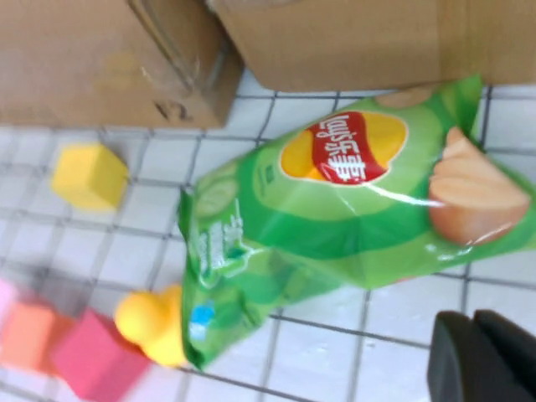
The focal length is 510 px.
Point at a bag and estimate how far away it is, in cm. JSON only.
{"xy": [374, 196], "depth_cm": 22.2}
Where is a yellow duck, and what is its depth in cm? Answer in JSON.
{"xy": [147, 317], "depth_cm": 28.5}
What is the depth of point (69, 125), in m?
0.43
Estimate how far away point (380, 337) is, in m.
0.26
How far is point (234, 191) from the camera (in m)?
0.26
